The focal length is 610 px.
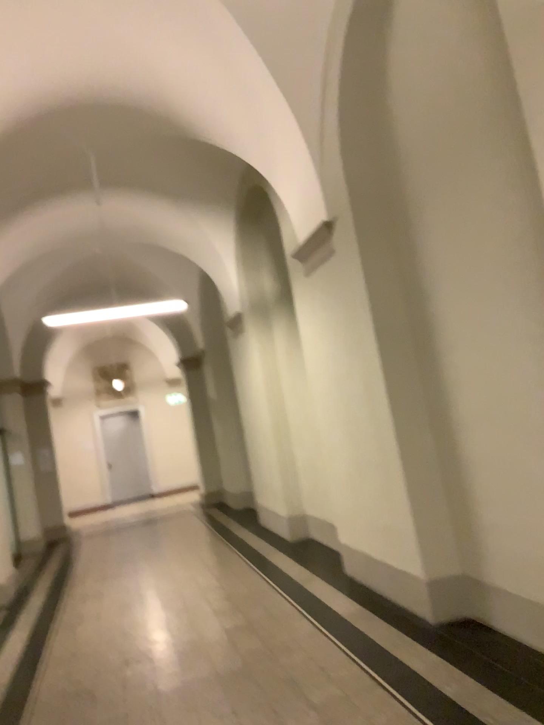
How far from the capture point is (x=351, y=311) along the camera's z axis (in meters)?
4.86

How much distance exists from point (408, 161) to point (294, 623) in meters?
3.60

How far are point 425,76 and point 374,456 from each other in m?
2.76

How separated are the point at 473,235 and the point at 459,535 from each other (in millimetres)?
2082

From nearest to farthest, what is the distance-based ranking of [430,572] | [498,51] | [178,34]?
[498,51]
[430,572]
[178,34]

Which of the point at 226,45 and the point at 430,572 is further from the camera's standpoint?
the point at 226,45

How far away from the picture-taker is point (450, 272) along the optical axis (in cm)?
386

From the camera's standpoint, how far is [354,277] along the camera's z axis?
469cm

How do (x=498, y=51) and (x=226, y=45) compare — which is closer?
(x=498, y=51)

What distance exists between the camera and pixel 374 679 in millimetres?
3572

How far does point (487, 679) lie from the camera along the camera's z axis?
3350 mm

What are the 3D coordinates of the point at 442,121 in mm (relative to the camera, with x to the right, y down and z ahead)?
(1040, -1414, 3689)

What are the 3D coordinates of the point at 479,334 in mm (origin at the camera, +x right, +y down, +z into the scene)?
(1254, -123, 3662)

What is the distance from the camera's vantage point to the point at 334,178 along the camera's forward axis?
4758mm

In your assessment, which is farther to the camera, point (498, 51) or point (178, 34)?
point (178, 34)

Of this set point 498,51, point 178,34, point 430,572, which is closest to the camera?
point 498,51

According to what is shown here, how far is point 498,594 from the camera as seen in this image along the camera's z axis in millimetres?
3867

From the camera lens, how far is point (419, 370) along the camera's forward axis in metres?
4.34

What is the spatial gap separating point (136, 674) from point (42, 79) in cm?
453

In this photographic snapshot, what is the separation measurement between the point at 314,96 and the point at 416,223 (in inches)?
51.4

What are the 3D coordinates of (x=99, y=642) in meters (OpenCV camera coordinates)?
(-1.40, 2.35, 4.95)

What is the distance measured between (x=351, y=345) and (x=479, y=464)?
1.50m

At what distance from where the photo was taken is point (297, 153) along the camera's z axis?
4938 mm
